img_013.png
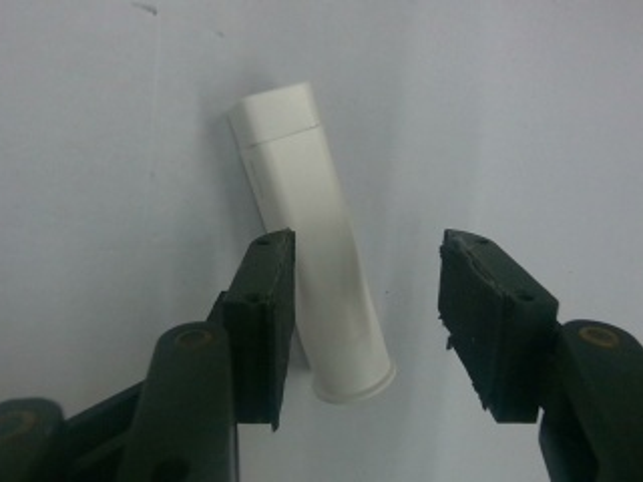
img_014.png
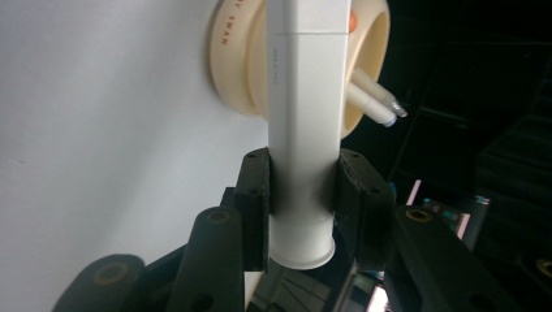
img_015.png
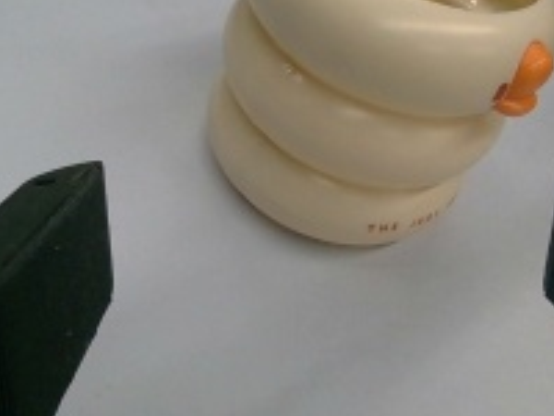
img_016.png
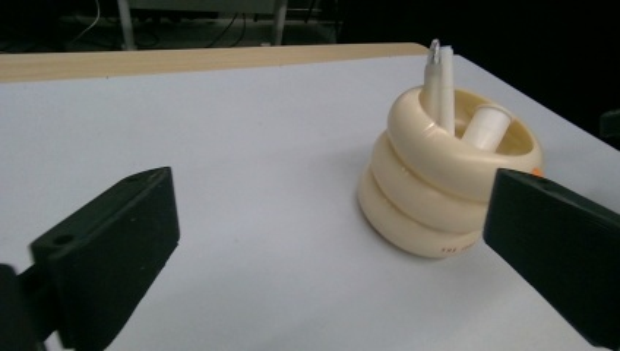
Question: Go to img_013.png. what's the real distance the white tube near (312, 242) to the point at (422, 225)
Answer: Estimated: 5.6 cm.

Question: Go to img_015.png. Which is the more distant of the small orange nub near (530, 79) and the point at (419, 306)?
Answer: I think the point at (419, 306).

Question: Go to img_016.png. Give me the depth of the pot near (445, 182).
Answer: Approximately 18.9 cm.

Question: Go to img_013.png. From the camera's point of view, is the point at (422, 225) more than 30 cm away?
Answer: nope

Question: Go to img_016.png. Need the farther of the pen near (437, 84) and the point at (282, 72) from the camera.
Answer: The point at (282, 72) is deeper.

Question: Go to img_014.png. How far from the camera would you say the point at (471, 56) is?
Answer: Estimated at 154.8 cm.

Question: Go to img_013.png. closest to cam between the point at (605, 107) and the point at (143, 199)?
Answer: The point at (143, 199) is nearer.

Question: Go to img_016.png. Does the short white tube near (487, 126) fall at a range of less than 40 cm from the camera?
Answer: yep

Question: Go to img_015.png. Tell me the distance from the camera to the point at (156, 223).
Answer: Close to 21.0 cm.

